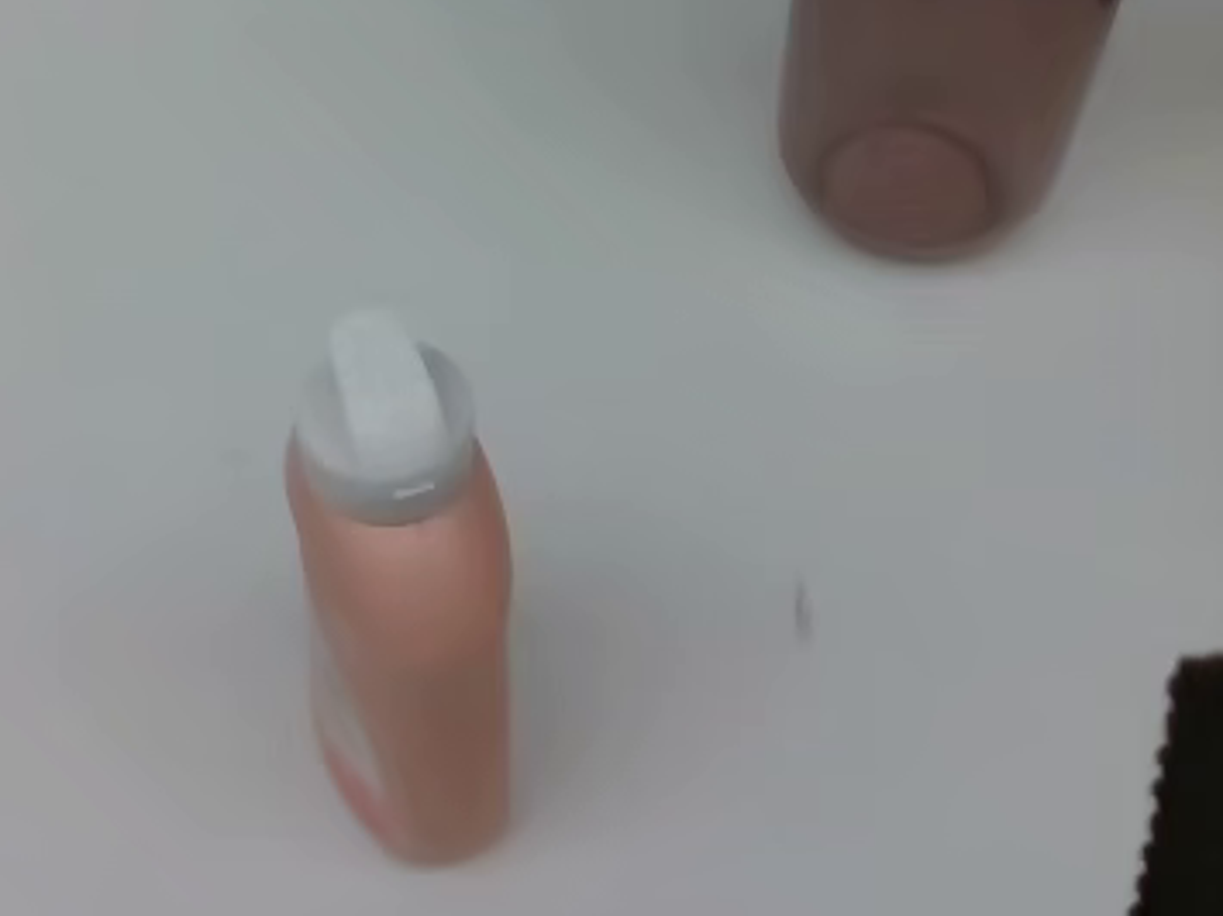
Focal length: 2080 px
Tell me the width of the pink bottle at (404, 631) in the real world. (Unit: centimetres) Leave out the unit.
3
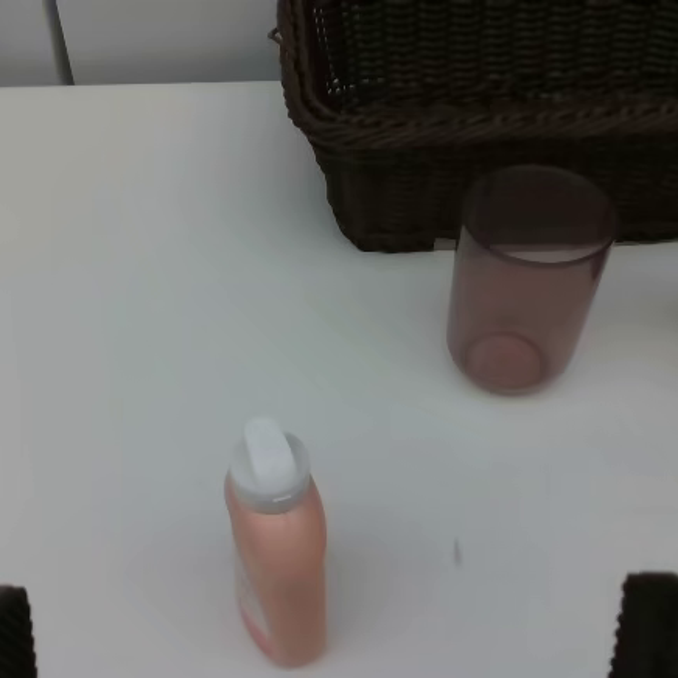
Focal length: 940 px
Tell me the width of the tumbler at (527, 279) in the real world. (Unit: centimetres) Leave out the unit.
6
